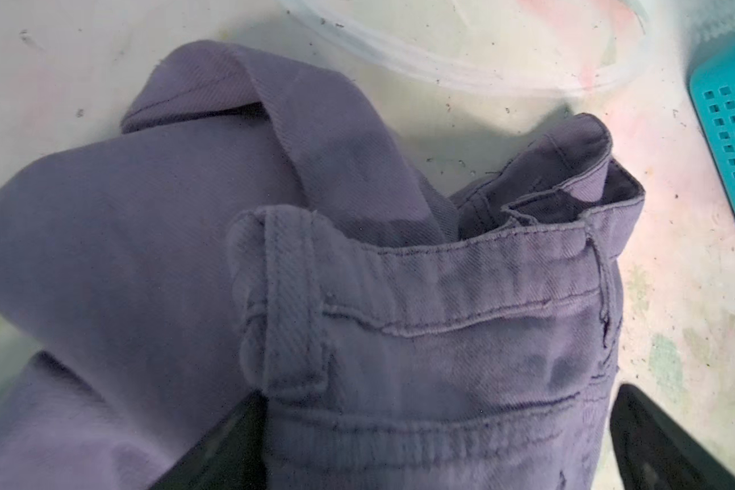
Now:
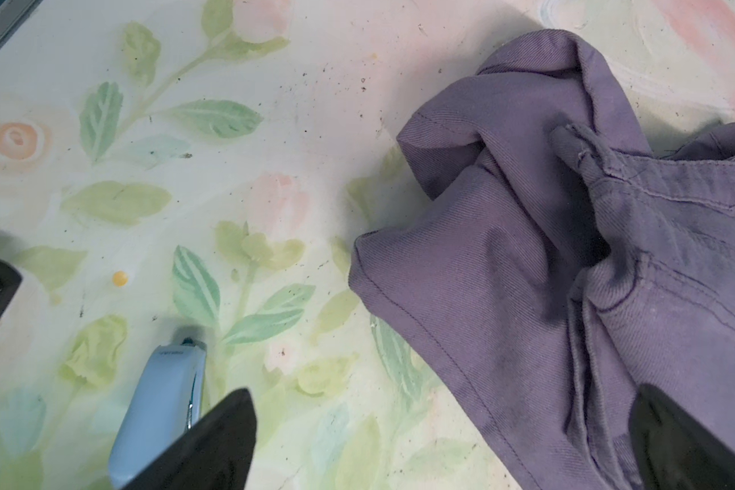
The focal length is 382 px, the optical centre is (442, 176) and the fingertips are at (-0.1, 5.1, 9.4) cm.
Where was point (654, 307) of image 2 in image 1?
out of view
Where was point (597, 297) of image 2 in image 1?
out of view
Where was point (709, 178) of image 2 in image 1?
[514, 262]
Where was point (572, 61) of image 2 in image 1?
[251, 94]
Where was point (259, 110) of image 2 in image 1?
out of view
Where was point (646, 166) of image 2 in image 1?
[415, 267]
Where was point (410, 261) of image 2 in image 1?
out of view
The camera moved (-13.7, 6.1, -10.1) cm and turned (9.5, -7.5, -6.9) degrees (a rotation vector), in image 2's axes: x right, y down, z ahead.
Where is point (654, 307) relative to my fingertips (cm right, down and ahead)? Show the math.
Match in image 1: out of view, so can't triangulate
Estimated depth ≈ 15.9 cm
Right of the camera ≈ 8.8 cm
Down from the camera ≈ 5.1 cm
Offset = (right, down, depth) - fingertips = (8.8, 5.1, 15.9) - (-0.1, 5.1, 9.4) = (8.9, 0.0, 6.5) cm
Is that point where the fingertips would close? no
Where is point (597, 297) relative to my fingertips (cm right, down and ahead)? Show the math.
Match in image 1: out of view, so can't triangulate
Estimated depth ≈ 16.5 cm
Right of the camera ≈ 6.7 cm
Down from the camera ≈ 4.8 cm
Offset = (right, down, depth) - fingertips = (6.7, 4.8, 16.5) - (-0.1, 5.1, 9.4) = (6.8, -0.3, 7.1) cm
Is that point where the fingertips would close? no
